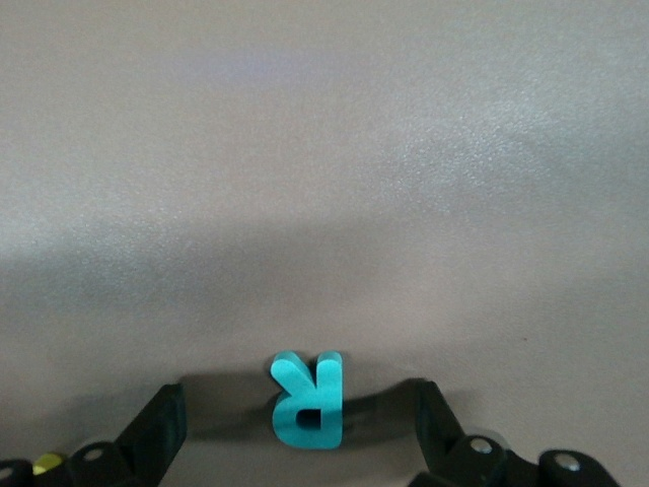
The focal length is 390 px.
**Estimate depth: point (120, 385). Tell me briefly.**
150 mm or so.

**Tell me how far into the scene point (569, 347) sits, measured from the camera. Tell me briefly.**
The depth is 144 mm.

**Give the depth of point (607, 59) relative to the camera. Tell me briefly.**
I'd say 135 mm.

**how far away is point (504, 234) from the camera in this shot
Tell me briefly.**
I'd say 141 mm.

